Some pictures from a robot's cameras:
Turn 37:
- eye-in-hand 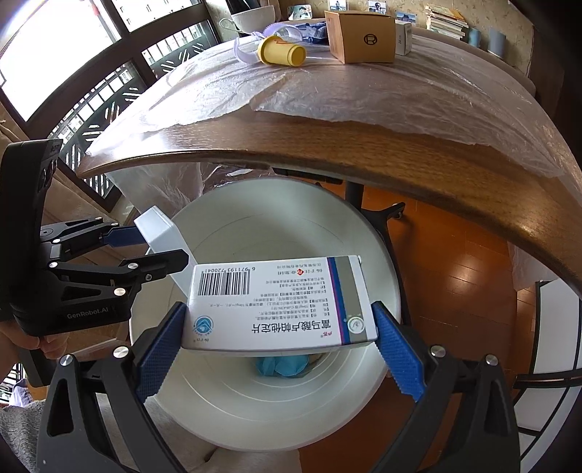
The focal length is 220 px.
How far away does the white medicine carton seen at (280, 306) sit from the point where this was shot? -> 4.0 inches.
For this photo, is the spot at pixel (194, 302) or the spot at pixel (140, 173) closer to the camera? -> The spot at pixel (194, 302).
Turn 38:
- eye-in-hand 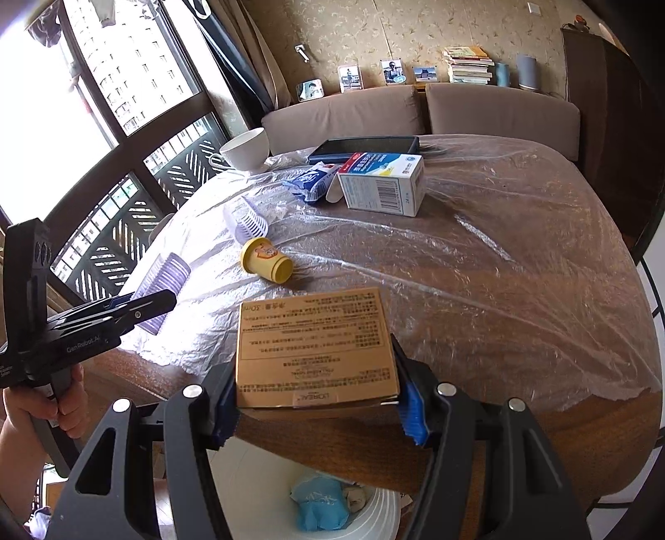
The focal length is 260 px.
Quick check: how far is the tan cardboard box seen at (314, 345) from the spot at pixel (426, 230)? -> 6.6 inches.
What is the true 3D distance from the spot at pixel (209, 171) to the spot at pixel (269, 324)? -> 66.0 inches.
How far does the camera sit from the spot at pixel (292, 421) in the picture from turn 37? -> 6.7 inches.
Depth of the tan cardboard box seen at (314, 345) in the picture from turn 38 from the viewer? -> 3.7 inches.
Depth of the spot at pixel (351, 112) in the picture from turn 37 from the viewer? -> 4.7 inches.
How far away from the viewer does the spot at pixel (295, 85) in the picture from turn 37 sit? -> 5.8 inches.
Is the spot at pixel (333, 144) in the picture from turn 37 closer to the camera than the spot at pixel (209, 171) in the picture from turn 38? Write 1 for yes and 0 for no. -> 1
